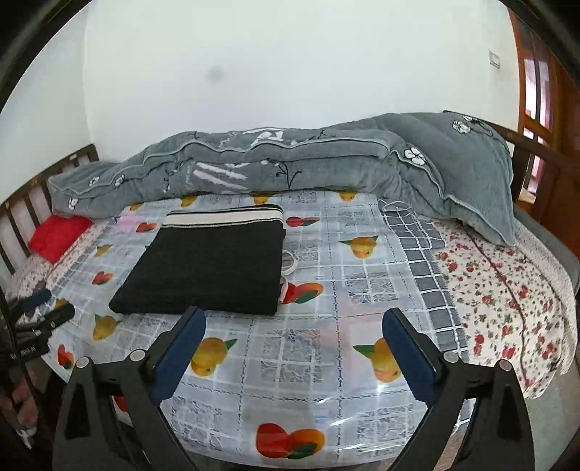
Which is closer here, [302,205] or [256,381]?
[256,381]

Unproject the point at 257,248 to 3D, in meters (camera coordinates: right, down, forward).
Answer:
(-0.065, 0.003, 0.393)

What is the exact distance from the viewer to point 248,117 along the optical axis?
2.539 ft

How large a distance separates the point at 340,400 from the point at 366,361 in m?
0.061

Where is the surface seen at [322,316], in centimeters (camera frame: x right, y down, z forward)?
(4.1, 10.1, 31.1)

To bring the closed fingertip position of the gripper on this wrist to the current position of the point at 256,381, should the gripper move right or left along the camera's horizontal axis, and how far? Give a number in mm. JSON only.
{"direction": "left", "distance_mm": 49}

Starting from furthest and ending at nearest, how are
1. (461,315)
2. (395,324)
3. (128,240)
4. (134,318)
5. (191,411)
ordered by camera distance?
1. (128,240)
2. (134,318)
3. (461,315)
4. (191,411)
5. (395,324)

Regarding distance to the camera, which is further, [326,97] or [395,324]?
[326,97]

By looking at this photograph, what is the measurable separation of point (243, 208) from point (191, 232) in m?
0.127

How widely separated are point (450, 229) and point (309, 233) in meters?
0.381

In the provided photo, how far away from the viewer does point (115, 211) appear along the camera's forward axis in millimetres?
669

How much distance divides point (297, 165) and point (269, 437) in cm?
58.5

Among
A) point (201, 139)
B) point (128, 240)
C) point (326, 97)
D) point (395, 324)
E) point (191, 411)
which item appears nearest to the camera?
point (395, 324)

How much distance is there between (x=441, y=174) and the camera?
1.635ft

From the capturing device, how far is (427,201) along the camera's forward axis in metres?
0.522

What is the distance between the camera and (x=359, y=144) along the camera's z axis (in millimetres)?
522

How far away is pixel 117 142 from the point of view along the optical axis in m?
0.823

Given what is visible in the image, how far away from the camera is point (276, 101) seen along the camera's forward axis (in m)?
0.734

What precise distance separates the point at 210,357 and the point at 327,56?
3.175 feet

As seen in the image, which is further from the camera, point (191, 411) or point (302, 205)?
point (302, 205)

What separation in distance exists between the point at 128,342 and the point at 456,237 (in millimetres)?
734

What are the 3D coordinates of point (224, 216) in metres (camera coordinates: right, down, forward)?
(-0.154, -0.068, 0.478)

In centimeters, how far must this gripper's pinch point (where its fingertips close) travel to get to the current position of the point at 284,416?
18.7

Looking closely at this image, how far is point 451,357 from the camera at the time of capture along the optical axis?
62 millimetres

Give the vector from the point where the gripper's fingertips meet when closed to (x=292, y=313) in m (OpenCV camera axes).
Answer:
(-0.004, 0.062, 0.193)

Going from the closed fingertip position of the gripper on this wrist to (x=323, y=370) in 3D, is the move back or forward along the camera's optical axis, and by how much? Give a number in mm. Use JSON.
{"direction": "forward", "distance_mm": 119}

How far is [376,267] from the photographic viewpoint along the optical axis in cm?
38.5
